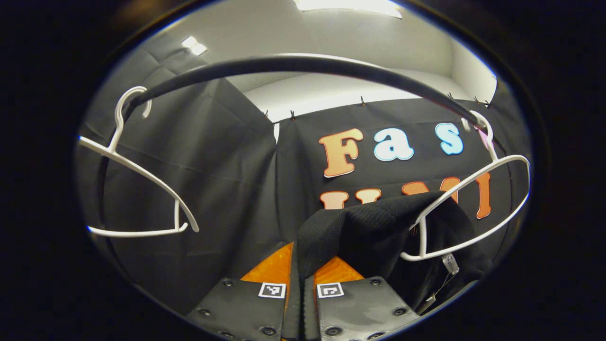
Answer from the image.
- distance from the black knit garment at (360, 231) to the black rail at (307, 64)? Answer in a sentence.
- Taking depth into account, the black knit garment at (360, 231) and the black rail at (307, 64) are 171 millimeters apart.
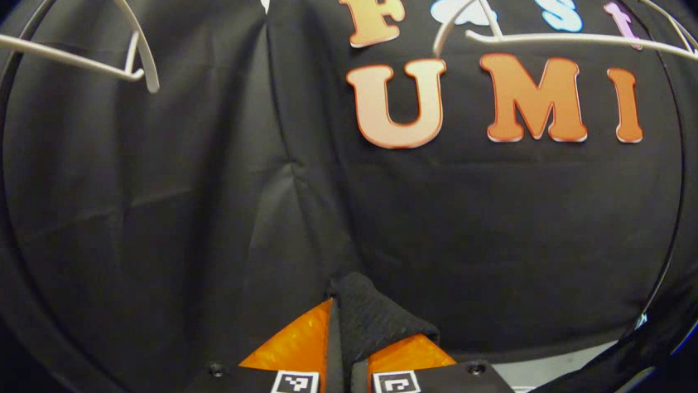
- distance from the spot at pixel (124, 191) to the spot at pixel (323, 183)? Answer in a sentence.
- Taking depth into account, the spot at pixel (124, 191) and the spot at pixel (323, 183) are 637 millimeters apart.
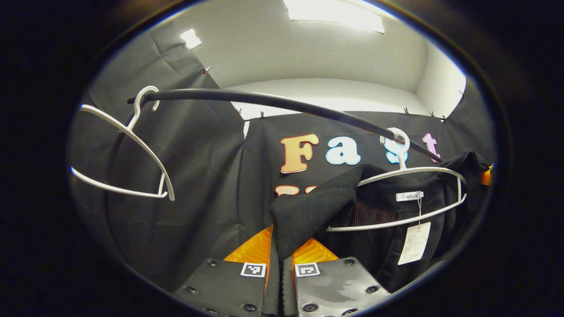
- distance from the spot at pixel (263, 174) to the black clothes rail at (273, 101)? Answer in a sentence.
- Taking depth into account, the spot at pixel (263, 174) and the black clothes rail at (273, 101) are 871 millimeters apart.
